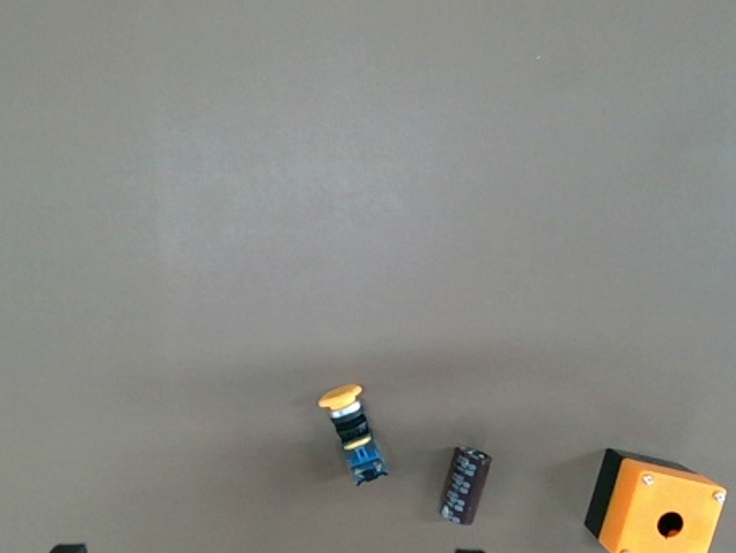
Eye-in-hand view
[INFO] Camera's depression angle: 86 deg
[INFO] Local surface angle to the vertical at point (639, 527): 87 deg
